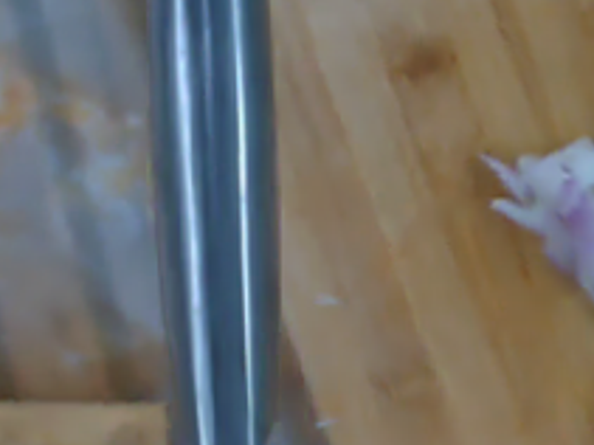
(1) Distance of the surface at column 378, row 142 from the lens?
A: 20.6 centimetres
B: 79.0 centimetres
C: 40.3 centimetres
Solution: C: 40.3 centimetres
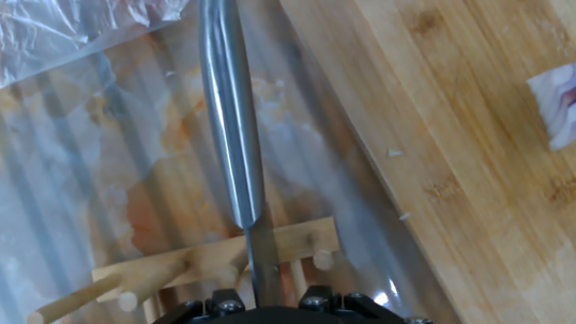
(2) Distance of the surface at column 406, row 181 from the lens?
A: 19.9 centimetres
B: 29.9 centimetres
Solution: B: 29.9 centimetres
